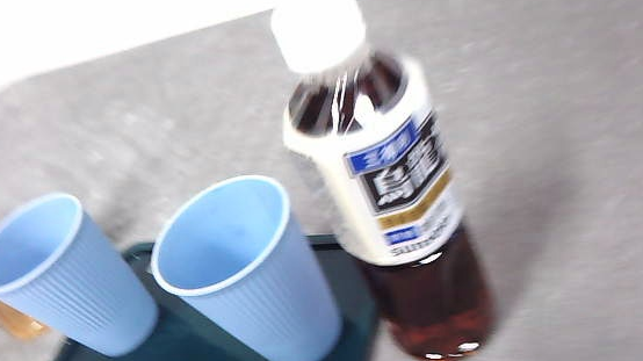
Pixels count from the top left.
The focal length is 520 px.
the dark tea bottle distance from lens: 18.1 cm
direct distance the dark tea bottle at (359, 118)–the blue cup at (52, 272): 23.5 cm
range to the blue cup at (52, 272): 32.3 cm
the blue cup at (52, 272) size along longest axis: 12.5 cm
